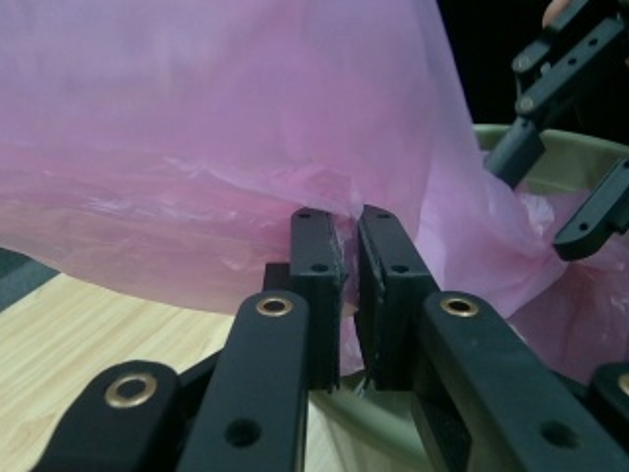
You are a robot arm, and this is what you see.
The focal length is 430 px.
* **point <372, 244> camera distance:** 9.5 centimeters.
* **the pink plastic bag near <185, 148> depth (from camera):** 12.2 centimeters.
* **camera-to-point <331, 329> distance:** 8.3 centimeters.
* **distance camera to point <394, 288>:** 8.1 centimeters.
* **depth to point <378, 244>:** 9.2 centimeters.
